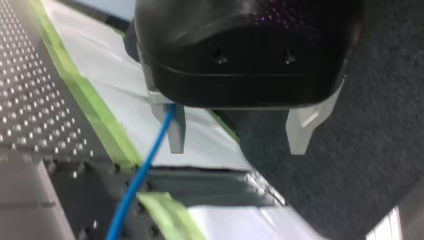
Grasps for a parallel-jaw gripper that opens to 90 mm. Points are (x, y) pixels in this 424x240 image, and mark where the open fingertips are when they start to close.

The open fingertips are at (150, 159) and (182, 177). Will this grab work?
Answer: No

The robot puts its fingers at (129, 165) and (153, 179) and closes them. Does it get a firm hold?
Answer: Yes

